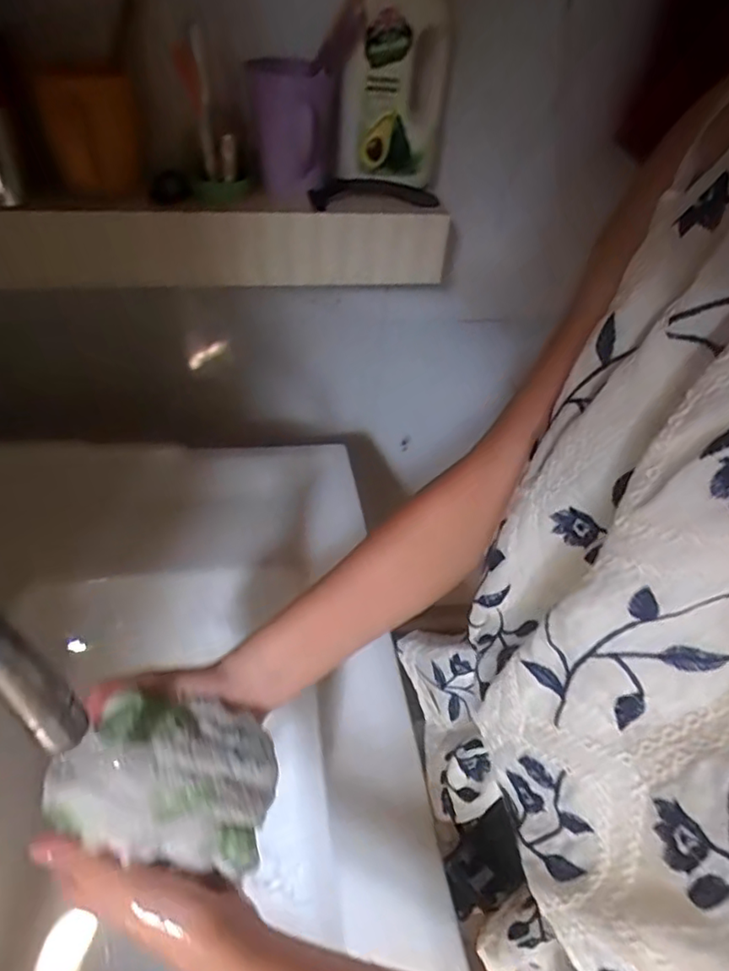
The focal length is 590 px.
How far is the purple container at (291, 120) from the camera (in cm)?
60.6
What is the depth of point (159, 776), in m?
0.293
